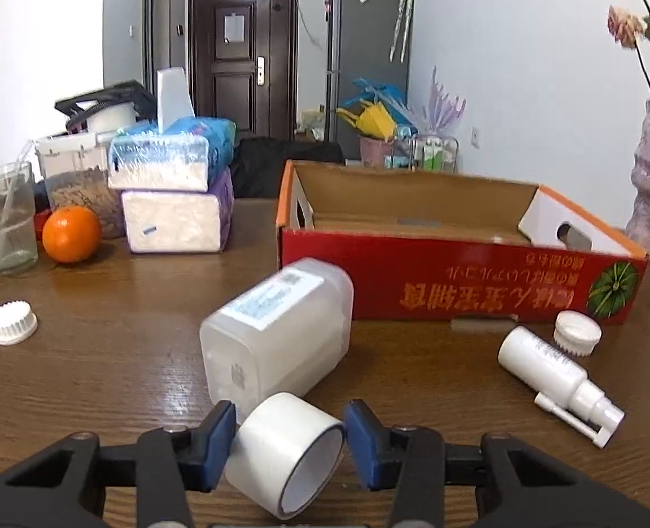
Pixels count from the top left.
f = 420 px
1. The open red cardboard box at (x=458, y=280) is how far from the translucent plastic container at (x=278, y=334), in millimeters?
Around 163 mm.
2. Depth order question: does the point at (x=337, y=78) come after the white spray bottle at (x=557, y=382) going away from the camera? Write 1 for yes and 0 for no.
1
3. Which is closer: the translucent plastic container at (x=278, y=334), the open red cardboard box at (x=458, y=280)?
Looks like the translucent plastic container.
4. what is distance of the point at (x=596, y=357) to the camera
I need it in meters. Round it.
Depth: 0.29 m.
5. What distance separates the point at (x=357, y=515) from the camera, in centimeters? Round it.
It's 17 cm away.
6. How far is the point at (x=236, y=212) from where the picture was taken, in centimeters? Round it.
It's about 54 cm away.
